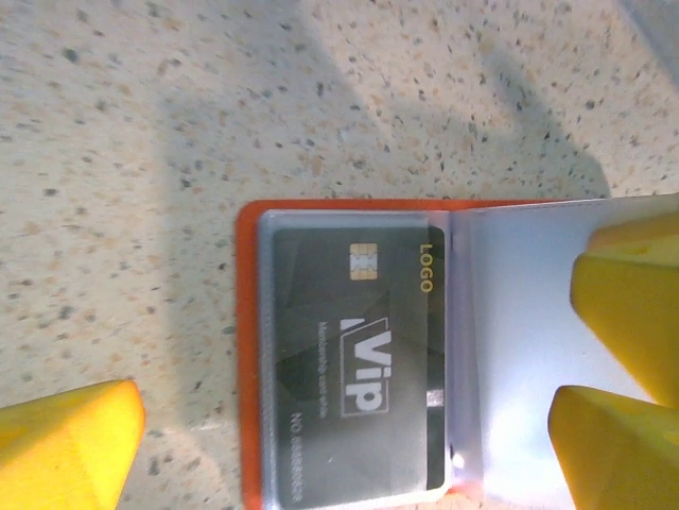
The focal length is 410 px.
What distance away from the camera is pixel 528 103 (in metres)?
0.150

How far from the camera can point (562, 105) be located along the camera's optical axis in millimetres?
154

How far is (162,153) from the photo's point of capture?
4.90 inches

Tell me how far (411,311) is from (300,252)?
3.9 cm

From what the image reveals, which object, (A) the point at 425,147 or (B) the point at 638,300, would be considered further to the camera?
(A) the point at 425,147

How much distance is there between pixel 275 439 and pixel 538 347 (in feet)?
0.286

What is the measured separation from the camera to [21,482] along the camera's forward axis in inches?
2.40

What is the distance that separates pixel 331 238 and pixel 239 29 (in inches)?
2.83

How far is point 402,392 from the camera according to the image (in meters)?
0.130

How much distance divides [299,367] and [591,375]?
0.299ft

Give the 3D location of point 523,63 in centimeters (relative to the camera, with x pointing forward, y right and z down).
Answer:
(15.0, 6.7, -7.0)

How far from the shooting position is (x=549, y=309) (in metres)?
0.130

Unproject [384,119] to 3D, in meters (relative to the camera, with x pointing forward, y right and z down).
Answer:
(0.139, 0.015, -0.045)

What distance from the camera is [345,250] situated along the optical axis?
125mm

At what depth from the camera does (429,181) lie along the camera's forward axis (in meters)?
0.143

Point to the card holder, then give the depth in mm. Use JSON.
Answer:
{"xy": [248, 319], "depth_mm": 129}

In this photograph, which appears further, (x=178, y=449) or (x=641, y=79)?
(x=641, y=79)
